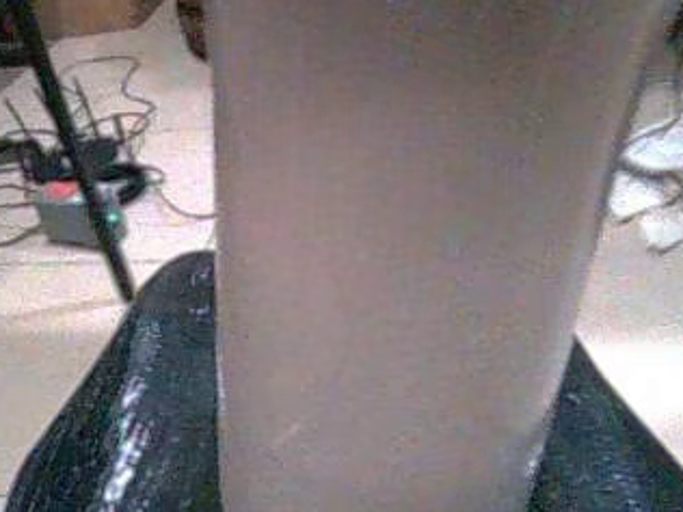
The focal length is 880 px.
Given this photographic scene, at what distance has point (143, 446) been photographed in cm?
6.1

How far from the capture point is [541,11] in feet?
0.151

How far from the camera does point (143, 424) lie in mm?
62

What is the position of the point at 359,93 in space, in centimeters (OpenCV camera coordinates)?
(0.1, -0.9, 4.9)

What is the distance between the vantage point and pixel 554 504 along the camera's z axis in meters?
0.063

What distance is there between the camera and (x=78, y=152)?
3.945 ft

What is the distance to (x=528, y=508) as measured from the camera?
2.48 inches

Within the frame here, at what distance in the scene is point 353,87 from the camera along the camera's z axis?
49mm

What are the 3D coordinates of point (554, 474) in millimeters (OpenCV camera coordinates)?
(15, 15, 65)

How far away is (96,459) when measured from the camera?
6.1cm

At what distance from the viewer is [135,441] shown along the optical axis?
61mm

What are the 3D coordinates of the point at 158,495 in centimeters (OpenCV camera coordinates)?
(-1.2, 1.6, 5.8)
